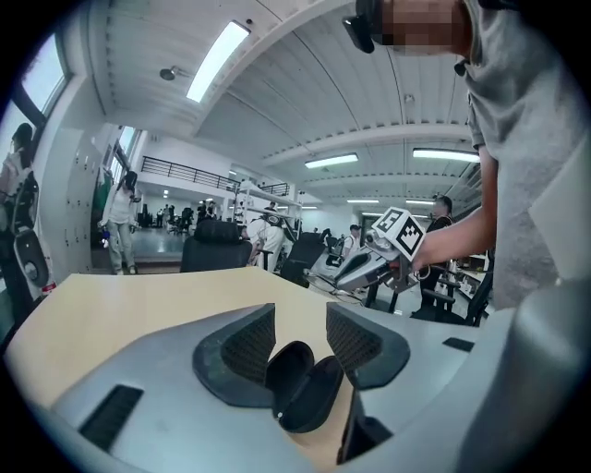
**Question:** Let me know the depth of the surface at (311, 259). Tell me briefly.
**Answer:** I'd say 171 cm.

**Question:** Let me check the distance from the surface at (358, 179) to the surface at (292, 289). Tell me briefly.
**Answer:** Roughly 409 cm in a straight line.

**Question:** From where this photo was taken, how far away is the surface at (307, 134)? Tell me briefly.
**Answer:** About 233 cm.

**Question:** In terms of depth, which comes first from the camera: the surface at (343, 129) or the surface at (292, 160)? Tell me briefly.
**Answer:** The nearer one is the surface at (343, 129).

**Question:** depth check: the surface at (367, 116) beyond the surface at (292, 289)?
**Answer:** Yes

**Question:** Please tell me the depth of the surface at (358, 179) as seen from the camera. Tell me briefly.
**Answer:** Roughly 378 cm.

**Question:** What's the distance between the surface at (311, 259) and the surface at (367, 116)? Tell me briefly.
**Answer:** About 230 cm apart.

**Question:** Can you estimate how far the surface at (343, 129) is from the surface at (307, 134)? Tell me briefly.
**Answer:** About 67 cm, straight-line.

